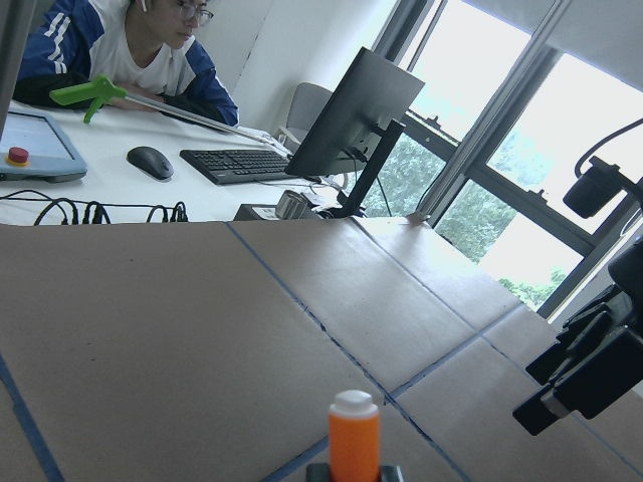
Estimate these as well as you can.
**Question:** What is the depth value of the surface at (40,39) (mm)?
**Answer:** about 1037 mm

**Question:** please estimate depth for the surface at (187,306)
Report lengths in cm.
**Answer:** about 58 cm

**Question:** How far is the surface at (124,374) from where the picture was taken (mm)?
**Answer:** about 452 mm

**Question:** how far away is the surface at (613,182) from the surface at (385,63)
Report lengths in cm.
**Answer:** about 81 cm

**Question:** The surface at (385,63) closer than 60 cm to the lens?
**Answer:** no

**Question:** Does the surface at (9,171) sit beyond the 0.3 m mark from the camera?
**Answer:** yes

